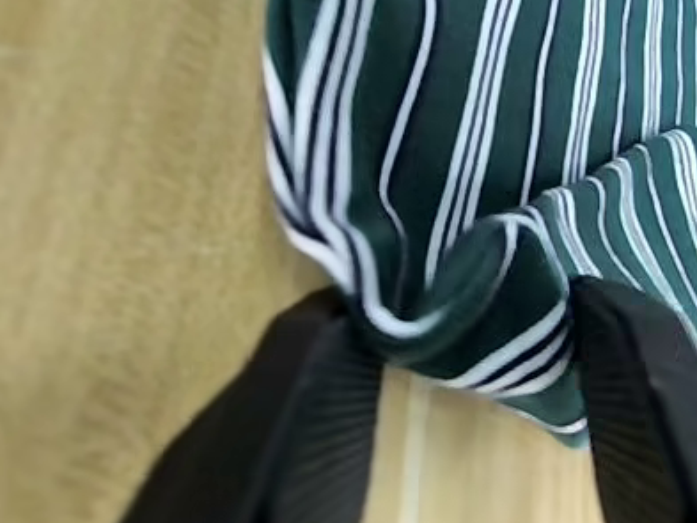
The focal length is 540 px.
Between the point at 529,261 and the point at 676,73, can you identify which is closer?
the point at 529,261

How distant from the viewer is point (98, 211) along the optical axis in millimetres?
96

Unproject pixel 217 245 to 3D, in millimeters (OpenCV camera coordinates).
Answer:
(-23, -3, 101)

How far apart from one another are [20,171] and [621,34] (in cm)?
17.0

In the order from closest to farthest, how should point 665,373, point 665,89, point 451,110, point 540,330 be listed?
1. point 665,373
2. point 540,330
3. point 451,110
4. point 665,89

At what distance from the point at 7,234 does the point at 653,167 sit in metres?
0.164

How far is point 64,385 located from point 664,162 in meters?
0.170

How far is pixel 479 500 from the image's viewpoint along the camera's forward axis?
0.403ft

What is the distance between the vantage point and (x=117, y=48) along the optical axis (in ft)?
0.327

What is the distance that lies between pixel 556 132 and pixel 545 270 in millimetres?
71

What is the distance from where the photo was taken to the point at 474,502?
0.122 m

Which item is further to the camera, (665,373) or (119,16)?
(119,16)

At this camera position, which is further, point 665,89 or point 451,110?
point 665,89

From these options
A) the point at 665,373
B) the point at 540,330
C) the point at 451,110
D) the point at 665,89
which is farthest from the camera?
the point at 665,89

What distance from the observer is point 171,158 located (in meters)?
0.100

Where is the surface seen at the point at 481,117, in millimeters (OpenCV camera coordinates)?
(31, -34, 123)

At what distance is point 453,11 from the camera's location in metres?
0.123

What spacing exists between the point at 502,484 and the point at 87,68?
0.398 ft

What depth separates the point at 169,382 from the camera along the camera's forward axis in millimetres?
97

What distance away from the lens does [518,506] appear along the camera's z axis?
0.420 ft

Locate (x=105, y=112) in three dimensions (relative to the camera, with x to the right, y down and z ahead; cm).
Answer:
(-4.1, -2.5, 9.8)

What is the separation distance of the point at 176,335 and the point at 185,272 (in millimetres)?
11

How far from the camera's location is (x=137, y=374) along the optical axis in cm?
9.6
